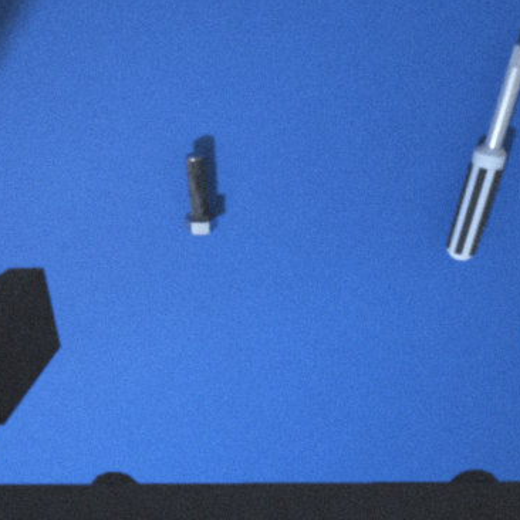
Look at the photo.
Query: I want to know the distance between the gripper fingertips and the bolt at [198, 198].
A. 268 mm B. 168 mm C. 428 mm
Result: B
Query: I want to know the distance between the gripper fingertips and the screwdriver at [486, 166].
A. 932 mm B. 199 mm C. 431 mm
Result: B
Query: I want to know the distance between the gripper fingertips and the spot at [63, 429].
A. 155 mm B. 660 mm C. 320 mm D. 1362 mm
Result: C
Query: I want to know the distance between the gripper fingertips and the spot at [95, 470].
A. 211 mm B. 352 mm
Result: B
